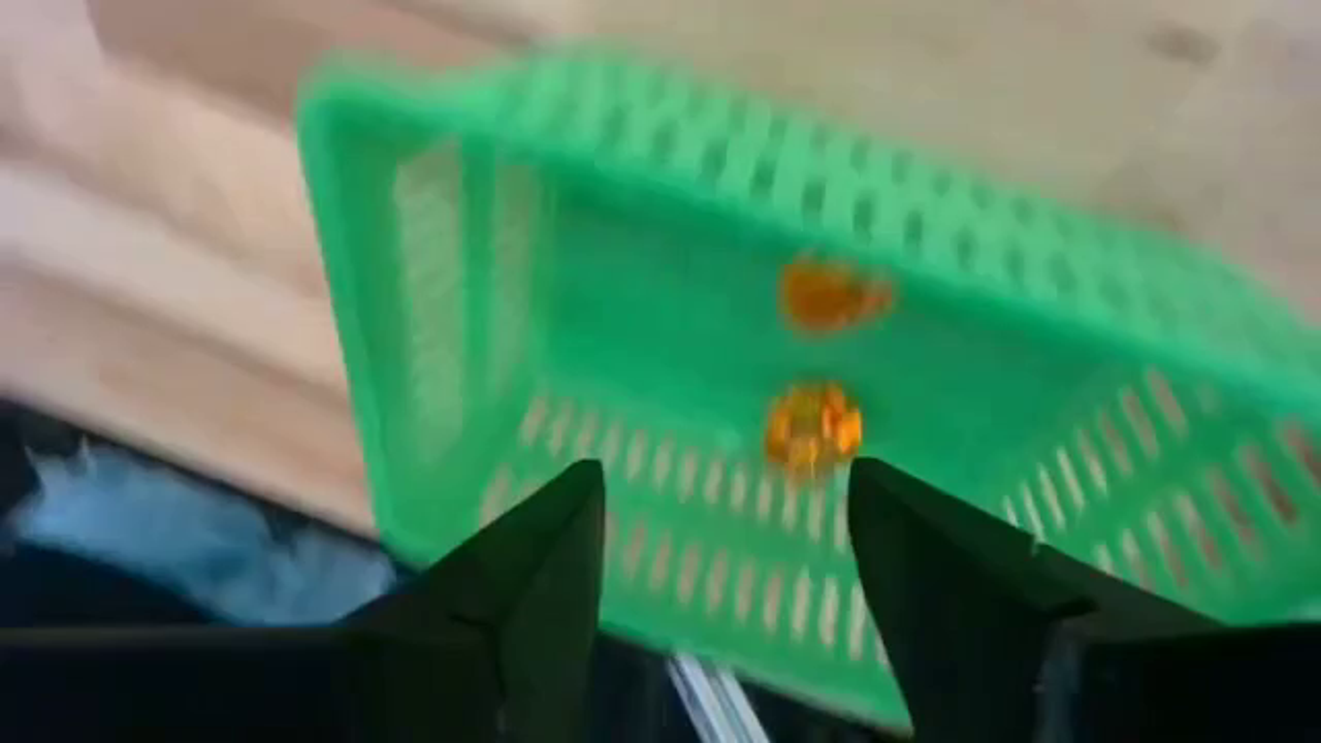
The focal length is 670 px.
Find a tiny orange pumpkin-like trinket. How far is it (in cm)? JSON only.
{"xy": [814, 426], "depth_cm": 16.0}
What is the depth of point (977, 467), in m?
0.162
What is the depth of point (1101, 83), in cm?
10.3
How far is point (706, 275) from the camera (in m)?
0.146
